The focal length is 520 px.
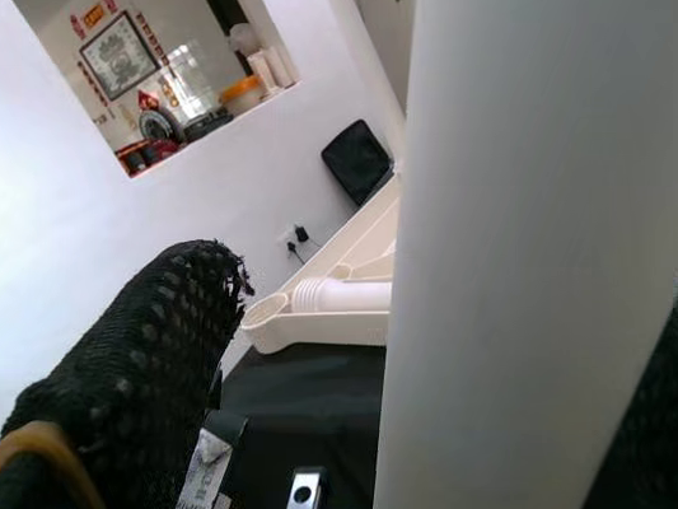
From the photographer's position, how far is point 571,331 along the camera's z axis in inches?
2.23

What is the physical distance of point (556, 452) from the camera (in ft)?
0.21

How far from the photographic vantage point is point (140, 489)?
63 mm

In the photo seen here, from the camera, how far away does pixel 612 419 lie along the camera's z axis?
6.5 cm

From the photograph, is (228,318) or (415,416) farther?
(228,318)

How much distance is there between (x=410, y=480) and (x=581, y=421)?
24 millimetres

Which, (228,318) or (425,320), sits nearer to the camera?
(425,320)

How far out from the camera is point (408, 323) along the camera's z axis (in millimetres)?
65

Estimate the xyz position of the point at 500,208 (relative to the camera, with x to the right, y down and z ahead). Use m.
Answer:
(0.017, -0.005, 0.055)

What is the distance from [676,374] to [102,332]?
7.4cm

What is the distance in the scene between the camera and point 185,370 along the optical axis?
0.239 feet

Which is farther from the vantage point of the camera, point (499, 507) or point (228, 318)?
point (228, 318)

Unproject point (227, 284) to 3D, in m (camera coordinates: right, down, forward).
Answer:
(-0.020, 0.005, 0.092)

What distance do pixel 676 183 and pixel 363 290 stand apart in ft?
1.30

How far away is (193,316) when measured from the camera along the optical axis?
78 millimetres

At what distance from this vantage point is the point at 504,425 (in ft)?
0.20

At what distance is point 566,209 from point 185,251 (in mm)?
59

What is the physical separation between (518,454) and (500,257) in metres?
0.03

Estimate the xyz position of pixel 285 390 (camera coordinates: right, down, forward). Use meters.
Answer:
(-0.044, 0.111, 0.427)

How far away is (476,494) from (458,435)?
0.033 ft

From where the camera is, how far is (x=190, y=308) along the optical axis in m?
0.08
